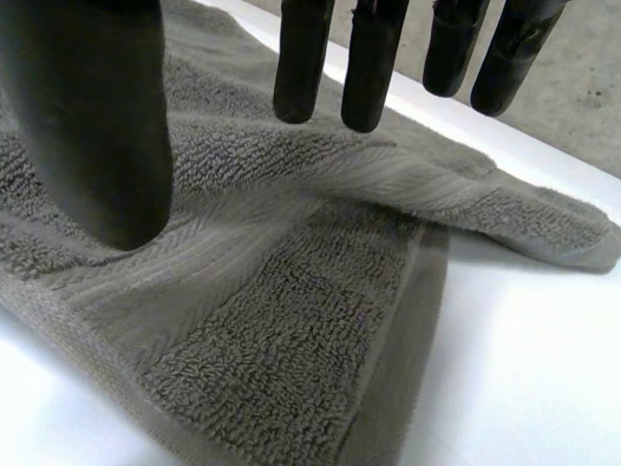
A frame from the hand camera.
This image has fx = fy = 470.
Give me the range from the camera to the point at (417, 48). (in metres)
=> 0.656 metres
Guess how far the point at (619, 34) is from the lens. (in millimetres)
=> 518 millimetres
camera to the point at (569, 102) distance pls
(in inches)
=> 22.3 inches
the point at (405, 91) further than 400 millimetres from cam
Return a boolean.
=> True
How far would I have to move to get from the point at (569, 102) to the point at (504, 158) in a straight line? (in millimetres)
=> 159 millimetres
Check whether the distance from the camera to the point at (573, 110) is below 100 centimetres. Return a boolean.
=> True
